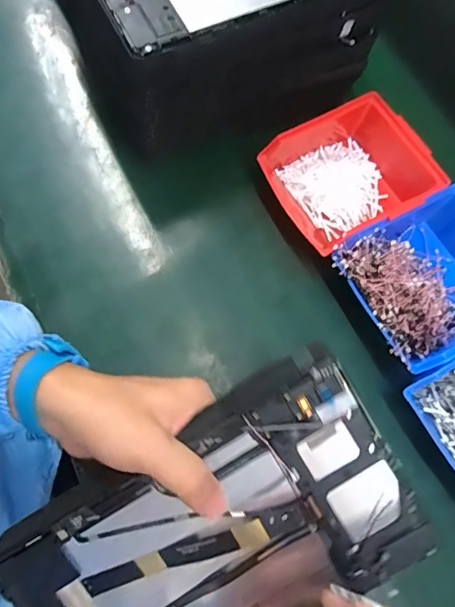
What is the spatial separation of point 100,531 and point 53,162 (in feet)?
1.106

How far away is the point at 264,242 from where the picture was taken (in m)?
0.440

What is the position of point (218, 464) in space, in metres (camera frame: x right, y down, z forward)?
(-0.006, 0.094, 0.277)

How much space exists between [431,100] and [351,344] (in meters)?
0.809

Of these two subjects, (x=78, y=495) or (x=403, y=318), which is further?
(x=403, y=318)

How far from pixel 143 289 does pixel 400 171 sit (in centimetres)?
28.4

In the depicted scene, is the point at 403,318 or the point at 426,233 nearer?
the point at 403,318

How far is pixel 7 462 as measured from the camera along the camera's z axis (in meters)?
0.479

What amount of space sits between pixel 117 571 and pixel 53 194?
0.325 meters

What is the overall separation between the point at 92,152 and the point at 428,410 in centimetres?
39.5

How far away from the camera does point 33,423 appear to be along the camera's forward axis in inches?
11.17

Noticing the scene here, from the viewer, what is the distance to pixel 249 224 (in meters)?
0.443

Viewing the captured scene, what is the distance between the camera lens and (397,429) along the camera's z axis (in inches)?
16.17

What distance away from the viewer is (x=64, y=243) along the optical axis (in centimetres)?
41.4

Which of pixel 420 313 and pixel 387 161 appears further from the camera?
pixel 387 161

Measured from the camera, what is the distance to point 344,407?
10.86 inches

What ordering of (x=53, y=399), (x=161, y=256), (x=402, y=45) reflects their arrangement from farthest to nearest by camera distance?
(x=402, y=45) > (x=161, y=256) > (x=53, y=399)

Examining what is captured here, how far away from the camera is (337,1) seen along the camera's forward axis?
342 millimetres

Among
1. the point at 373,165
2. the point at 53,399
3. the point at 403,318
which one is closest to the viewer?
the point at 53,399

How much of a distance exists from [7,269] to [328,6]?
358 mm

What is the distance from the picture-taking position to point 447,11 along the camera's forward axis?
0.823 metres

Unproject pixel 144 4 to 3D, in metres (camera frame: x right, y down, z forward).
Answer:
(-0.061, -0.222, 0.306)

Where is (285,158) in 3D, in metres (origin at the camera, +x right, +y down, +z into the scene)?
(0.060, -0.152, 0.451)
